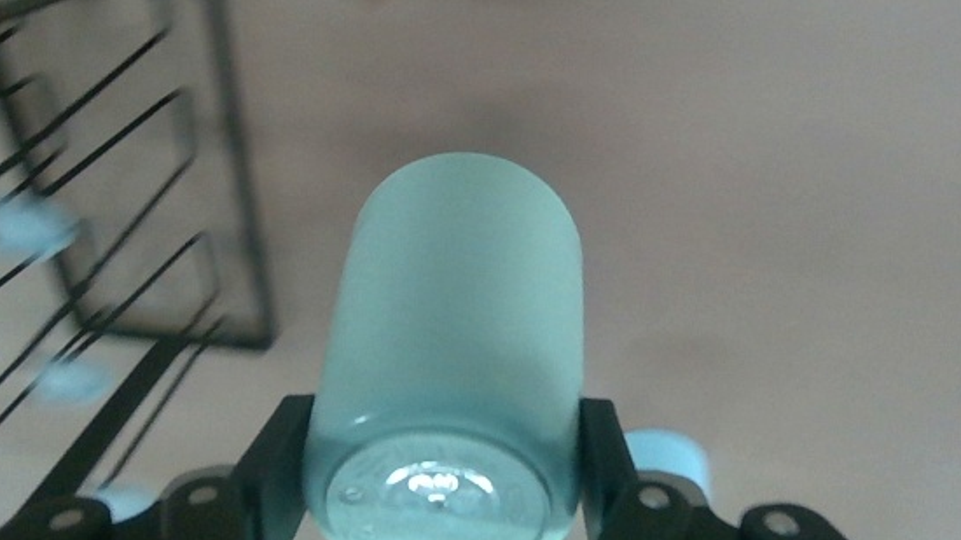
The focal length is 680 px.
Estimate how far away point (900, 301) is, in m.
0.37
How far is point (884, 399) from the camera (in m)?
0.41
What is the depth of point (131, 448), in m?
0.47
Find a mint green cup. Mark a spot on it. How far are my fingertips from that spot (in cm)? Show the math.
Where the fingertips would meet: pixel (452, 430), depth ~ 16.4 cm
Mint green cup: pixel (444, 422), depth ~ 11.9 cm
Forward = object depth - fingertip depth = 11.9 - 16.4 = -4.5 cm
Right of the fingertips ~ 0.2 cm
Down from the fingertips ~ -1.8 cm
Total distance = sqrt(forward**2 + right**2 + down**2) = sqrt((-4.5)**2 + 0.2**2 + (-1.8)**2) = 4.9 cm
